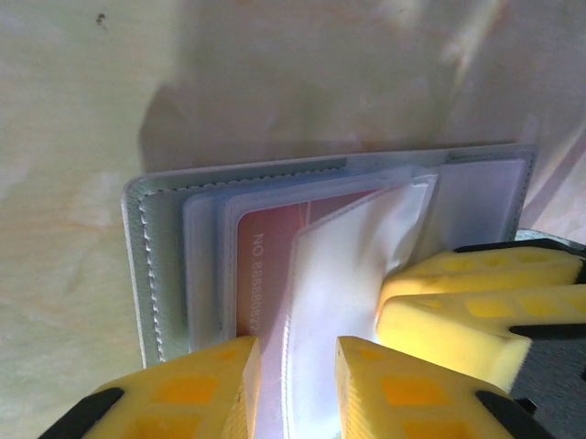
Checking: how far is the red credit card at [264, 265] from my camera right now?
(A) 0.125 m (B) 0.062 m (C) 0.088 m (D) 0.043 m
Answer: C
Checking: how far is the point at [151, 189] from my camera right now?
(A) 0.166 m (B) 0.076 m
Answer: B
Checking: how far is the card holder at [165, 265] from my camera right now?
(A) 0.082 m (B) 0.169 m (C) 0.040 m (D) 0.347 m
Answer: A
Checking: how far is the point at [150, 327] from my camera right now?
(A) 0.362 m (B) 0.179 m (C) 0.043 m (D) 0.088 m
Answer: D
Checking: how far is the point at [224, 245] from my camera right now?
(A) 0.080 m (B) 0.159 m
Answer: A
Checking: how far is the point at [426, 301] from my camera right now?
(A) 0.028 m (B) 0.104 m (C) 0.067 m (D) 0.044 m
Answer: B
